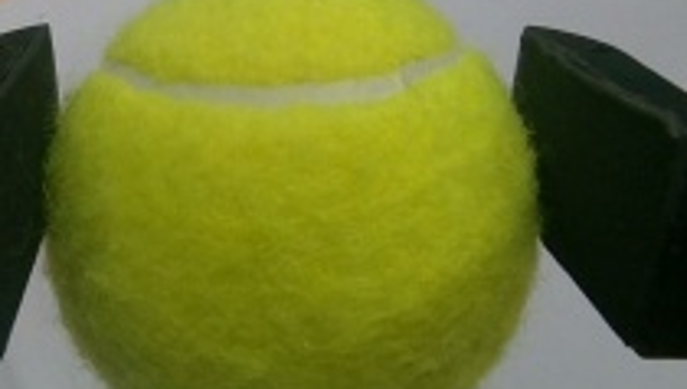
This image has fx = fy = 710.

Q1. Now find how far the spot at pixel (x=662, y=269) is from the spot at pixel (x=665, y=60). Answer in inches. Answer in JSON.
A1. {"answer_in": 11.7}

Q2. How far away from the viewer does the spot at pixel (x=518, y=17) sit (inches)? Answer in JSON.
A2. {"answer_in": 13.6}

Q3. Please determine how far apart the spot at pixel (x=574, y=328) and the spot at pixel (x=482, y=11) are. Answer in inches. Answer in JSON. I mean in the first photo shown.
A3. {"answer_in": 6.0}

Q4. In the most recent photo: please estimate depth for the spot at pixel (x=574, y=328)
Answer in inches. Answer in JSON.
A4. {"answer_in": 10.8}

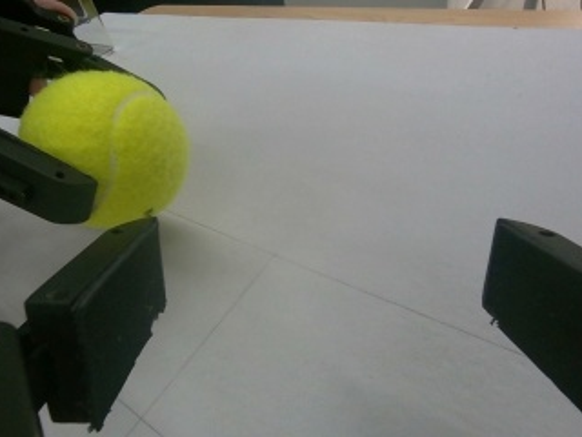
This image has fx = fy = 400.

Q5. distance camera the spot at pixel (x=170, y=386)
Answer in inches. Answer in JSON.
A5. {"answer_in": 6.4}

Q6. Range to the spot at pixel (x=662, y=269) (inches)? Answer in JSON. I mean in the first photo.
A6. {"answer_in": 3.3}

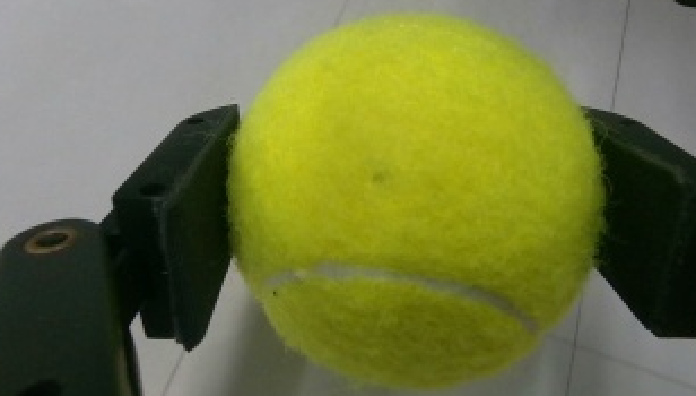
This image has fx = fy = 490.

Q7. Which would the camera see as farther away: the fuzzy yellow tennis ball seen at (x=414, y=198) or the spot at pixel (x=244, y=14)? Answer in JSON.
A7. {"answer": "spot at pixel (x=244, y=14)"}

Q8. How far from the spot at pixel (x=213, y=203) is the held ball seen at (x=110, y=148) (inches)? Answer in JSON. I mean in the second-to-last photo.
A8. {"answer_in": 3.9}

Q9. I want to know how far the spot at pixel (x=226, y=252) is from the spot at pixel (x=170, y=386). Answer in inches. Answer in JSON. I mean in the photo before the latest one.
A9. {"answer_in": 2.9}

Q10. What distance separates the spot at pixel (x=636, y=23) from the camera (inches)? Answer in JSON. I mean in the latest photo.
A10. {"answer_in": 6.7}

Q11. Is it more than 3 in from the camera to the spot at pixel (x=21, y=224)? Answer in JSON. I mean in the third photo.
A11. {"answer": true}

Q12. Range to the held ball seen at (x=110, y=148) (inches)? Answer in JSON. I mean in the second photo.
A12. {"answer_in": 5.8}

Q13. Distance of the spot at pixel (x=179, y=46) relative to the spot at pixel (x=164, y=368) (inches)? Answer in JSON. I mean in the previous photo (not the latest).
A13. {"answer_in": 15.4}

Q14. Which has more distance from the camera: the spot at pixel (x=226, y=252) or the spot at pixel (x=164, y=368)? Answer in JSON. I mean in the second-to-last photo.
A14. {"answer": "spot at pixel (x=226, y=252)"}

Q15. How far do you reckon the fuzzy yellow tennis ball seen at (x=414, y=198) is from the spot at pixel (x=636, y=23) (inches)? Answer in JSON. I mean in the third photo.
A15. {"answer_in": 6.3}

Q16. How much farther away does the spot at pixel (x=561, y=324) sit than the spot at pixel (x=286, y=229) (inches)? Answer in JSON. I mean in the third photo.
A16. {"answer_in": 2.5}

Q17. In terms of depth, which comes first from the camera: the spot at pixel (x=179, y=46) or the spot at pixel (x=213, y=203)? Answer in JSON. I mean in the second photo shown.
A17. {"answer": "spot at pixel (x=213, y=203)"}

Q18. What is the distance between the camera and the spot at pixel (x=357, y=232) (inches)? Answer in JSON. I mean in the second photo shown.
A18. {"answer_in": 8.1}

